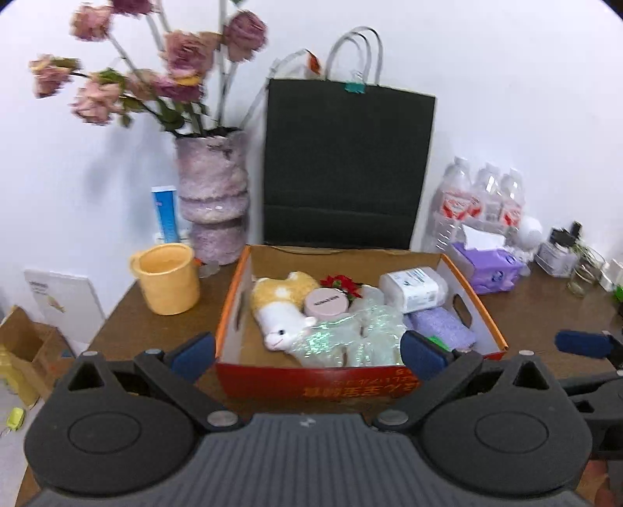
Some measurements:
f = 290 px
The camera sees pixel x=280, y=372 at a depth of 26.2 cm.
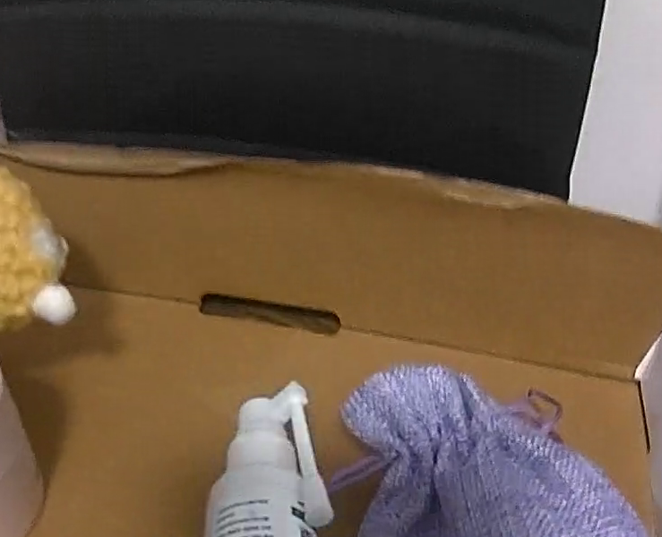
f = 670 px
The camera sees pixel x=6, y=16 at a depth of 25.7 cm.
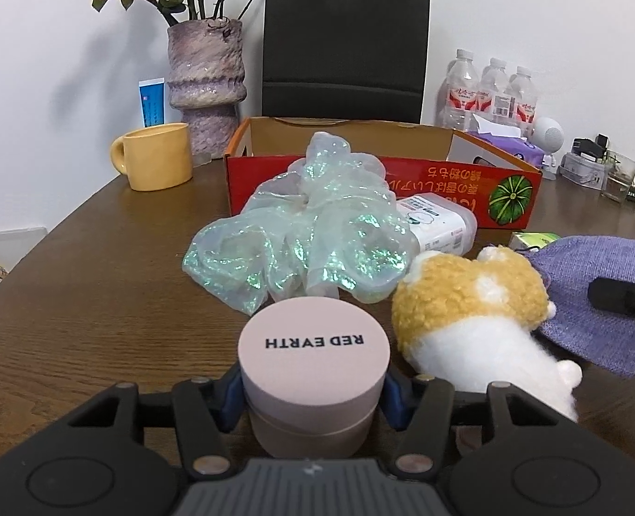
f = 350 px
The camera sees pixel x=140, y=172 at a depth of 40.2 cm.
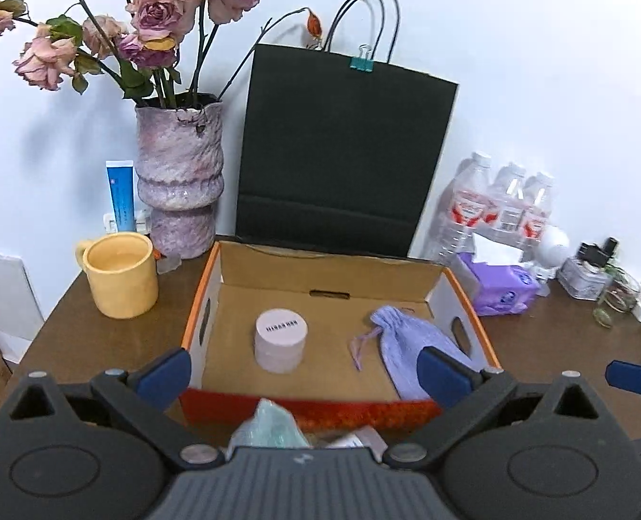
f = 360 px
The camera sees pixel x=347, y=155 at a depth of 43.1 cm.
